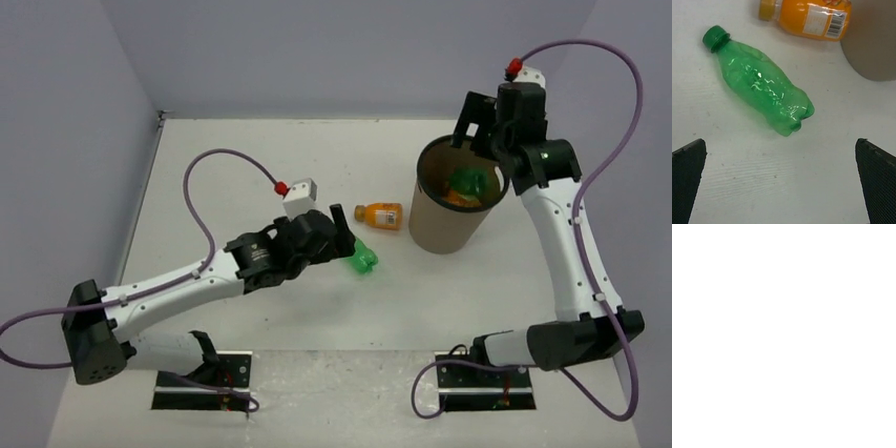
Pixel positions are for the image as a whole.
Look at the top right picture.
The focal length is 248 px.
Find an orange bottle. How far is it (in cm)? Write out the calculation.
Pixel: (806, 13)
Endpoints: (759, 5), (849, 19)
Apparent size = √((849 - 759)² + (19 - 5)²) = 91 px
Physical size ≈ 11.7 cm
Depth = focal length × physical size / apparent size = 248 × 11.7 / 91 = 31.9 cm
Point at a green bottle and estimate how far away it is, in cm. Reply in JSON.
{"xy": [758, 84], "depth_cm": 29.5}
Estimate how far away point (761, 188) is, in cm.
33.6
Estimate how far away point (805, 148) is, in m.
0.368
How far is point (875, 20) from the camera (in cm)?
32.3
